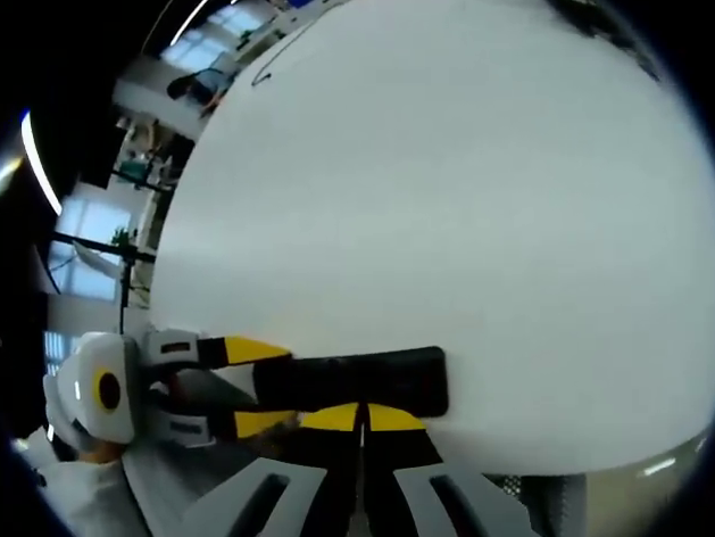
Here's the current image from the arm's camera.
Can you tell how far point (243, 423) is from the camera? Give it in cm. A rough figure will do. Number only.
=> 10
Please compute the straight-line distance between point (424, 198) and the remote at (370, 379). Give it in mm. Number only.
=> 115
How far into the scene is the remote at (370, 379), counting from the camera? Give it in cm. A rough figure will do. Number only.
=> 12
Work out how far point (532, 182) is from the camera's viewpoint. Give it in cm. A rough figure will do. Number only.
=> 11
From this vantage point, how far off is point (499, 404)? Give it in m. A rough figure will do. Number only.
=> 0.09
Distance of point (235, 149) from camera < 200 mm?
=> no
